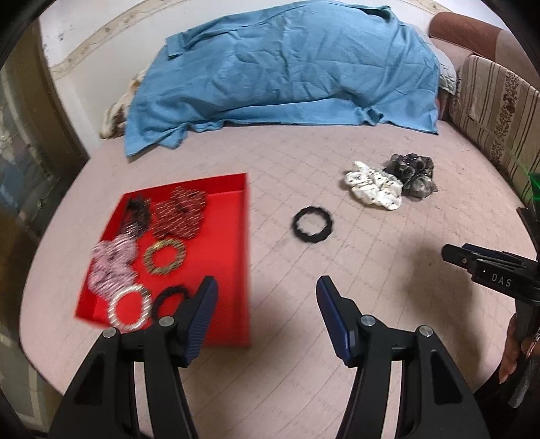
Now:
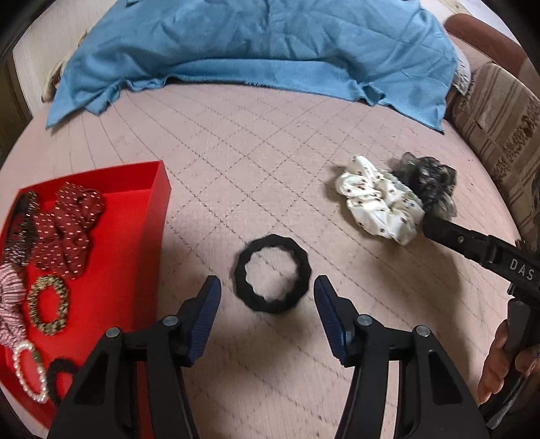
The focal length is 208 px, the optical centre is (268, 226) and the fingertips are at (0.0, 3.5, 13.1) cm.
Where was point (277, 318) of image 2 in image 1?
[317, 245]
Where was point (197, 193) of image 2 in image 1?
[266, 191]
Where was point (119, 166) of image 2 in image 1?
[215, 176]
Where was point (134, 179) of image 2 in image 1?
[227, 184]
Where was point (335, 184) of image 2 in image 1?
[344, 179]
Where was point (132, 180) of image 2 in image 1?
[226, 185]
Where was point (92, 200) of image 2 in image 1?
[202, 195]
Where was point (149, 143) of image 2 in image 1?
[228, 166]
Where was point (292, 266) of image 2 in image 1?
[323, 221]
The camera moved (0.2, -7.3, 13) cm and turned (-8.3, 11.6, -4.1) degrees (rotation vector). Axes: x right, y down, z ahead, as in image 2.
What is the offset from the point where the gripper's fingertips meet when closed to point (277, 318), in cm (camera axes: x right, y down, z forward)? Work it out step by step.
In image 1: (317, 245)
Lens distortion: small
Corrected for the turn = (317, 245) rotated by (8.3, -11.6, 4.1) degrees = (274, 216)
Disparity in y = 216 - 318 = -102 px
Pixels from centre = 216 - 226 = -10 px
Depth = (focal length * move down - pixels from centre * move ahead) / disparity = (208 * (-7.3) - (-10) * 13) / (-102) = (-1518.4 - (-130)) / (-102) = -1388.4 / (-102) = 13.6 cm
Right of the camera ≈ 0.6 cm
Down from the camera ≈ 6.4 cm
Offset = (right, down, depth) - fingertips = (0.6, 6.4, 13.6) - (0.0, 3.5, 13.1) = (0.6, 2.9, 0.5) cm
Between the fingers? no
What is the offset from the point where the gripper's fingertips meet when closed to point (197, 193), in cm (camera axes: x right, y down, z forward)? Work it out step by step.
In image 1: (266, 191)
Lens distortion: small
Corrected for the turn = (266, 191) rotated by (8.3, -11.6, 4.1) degrees = (226, 156)
Disparity in y = 156 - 193 = -37 px
Pixels from centre = 156 - 226 = -70 px
Depth = (focal length * move down - pixels from centre * move ahead) / disparity = (208 * (-7.3) - (-70) * 13) / (-37) = (-1518.4 - (-910)) / (-37) = -608.4 / (-37) = 16.4 cm
Right of the camera ≈ -5.9 cm
Down from the camera ≈ -2.8 cm
Offset = (right, down, depth) - fingertips = (-5.9, -2.8, 16.4) - (0.0, 3.5, 13.1) = (-5.9, -6.3, 3.3) cm
Between the fingers? no
